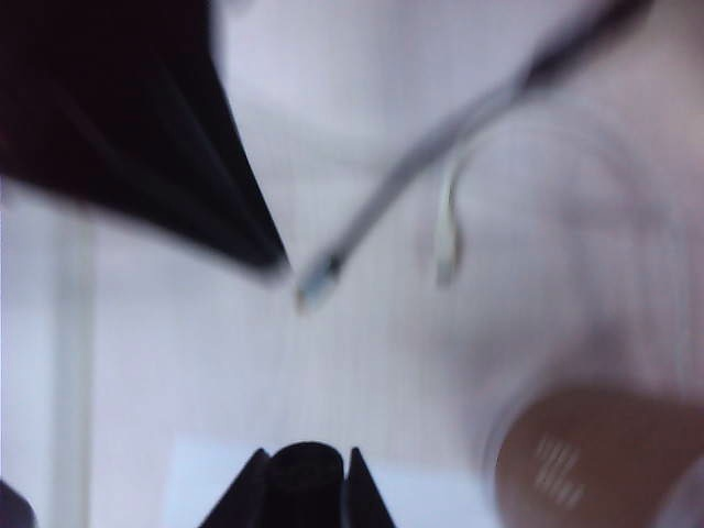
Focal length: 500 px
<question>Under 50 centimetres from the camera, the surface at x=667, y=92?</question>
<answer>yes</answer>
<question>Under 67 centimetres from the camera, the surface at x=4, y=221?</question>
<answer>yes</answer>
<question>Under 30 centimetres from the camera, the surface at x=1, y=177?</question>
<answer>yes</answer>
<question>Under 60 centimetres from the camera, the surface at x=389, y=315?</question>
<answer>yes</answer>
